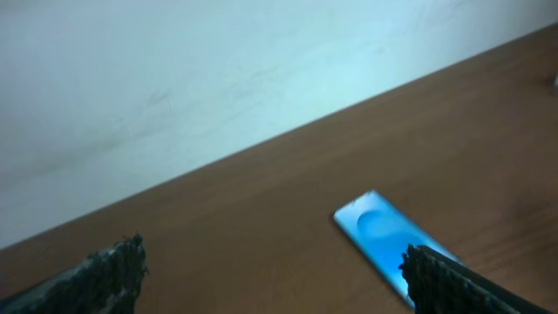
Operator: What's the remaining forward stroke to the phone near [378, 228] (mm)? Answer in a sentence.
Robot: To be level with the phone near [378, 228], the gripper must still advance 225 millimetres.
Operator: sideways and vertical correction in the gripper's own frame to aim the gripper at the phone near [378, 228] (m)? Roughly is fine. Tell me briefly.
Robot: Move 0.13 metres right and 0.18 metres down.
